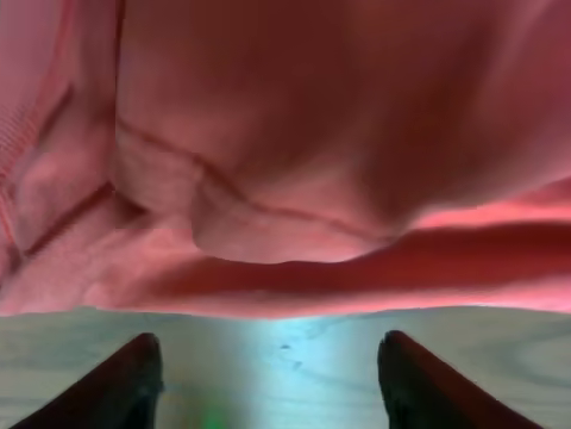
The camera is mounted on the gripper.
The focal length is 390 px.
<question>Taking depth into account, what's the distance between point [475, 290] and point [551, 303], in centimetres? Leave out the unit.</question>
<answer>3.5</answer>
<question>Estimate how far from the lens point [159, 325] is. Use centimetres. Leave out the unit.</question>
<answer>15.5</answer>
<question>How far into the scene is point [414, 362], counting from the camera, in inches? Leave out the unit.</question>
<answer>3.0</answer>
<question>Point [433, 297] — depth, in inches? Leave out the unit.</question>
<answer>5.5</answer>
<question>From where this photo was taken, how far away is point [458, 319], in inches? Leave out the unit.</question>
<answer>6.7</answer>
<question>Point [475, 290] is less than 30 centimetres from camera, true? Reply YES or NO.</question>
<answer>YES</answer>
